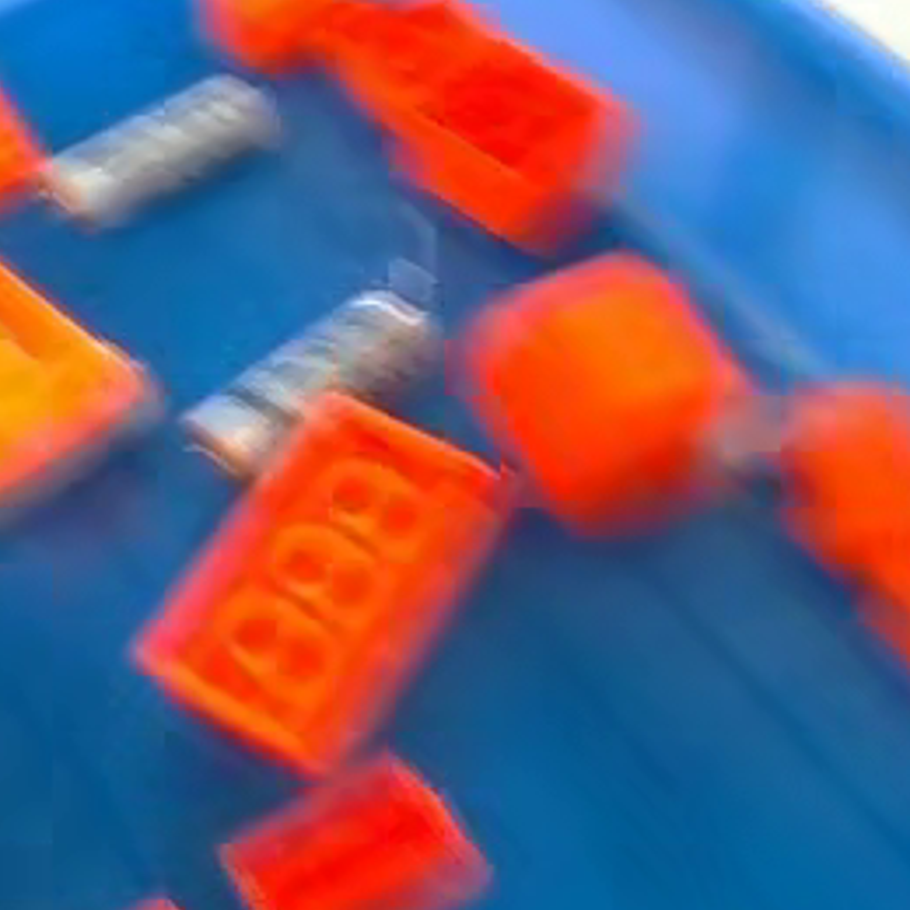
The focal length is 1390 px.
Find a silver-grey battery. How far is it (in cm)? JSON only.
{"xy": [211, 120], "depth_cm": 27.2}
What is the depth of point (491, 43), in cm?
25.4
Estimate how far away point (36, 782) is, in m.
0.199
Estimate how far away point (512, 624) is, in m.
0.207
